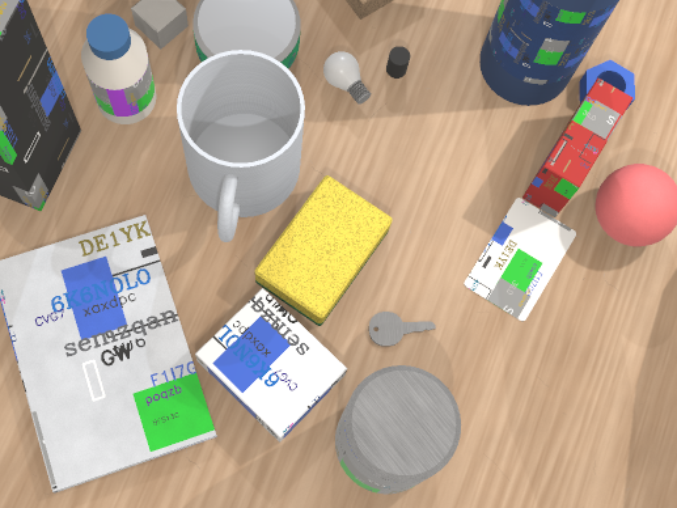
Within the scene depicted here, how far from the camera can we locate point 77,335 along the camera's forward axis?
77.5 cm

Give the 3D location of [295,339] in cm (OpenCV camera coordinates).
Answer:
(-3.1, 6.2, 76.7)

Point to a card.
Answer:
[520, 259]

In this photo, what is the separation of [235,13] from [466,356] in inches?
12.65

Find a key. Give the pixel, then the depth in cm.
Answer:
[393, 327], 80.0 cm

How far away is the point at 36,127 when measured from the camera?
0.733m

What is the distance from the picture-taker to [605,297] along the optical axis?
32.31 inches

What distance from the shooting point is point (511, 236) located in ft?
2.721

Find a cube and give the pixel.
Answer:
[160, 16]

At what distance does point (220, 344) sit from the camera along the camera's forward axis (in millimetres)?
762

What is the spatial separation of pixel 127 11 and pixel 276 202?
0.689 feet

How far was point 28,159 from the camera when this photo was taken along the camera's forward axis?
0.741m

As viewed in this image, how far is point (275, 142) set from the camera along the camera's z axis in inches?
32.90

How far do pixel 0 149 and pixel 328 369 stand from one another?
0.893 feet

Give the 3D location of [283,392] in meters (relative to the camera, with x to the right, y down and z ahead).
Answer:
(-0.039, 0.098, 0.755)

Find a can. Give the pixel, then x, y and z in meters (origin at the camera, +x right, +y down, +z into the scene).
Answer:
(248,20), at (-0.071, -0.184, 0.830)

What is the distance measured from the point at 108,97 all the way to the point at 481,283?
1.036ft

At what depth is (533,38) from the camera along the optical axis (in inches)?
30.15
